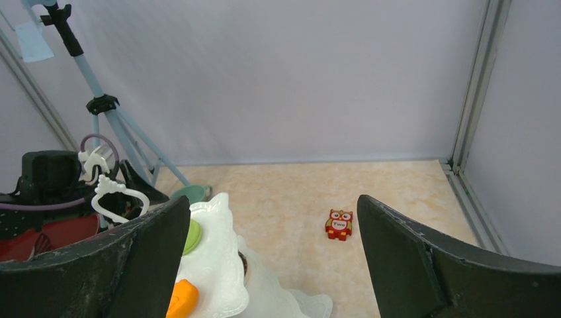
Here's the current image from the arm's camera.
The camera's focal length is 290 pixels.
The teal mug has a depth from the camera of 702 millimeters.
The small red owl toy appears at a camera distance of 600 millimeters.
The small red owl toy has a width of 54 millimeters.
